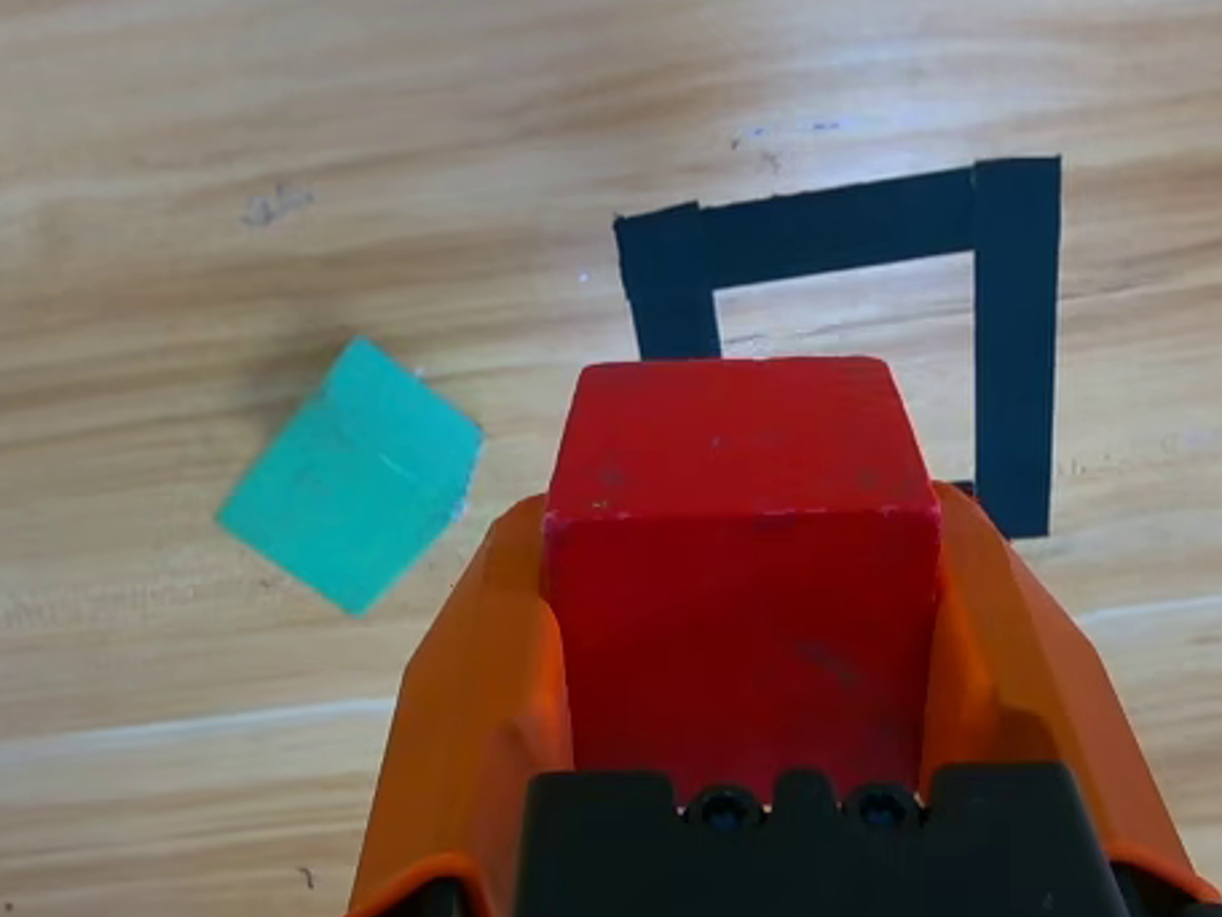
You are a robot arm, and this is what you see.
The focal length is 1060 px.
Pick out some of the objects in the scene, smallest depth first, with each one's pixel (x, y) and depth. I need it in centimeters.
teal cube: [376, 465]; 22.8 cm
black tape square: [673, 261]; 24.9 cm

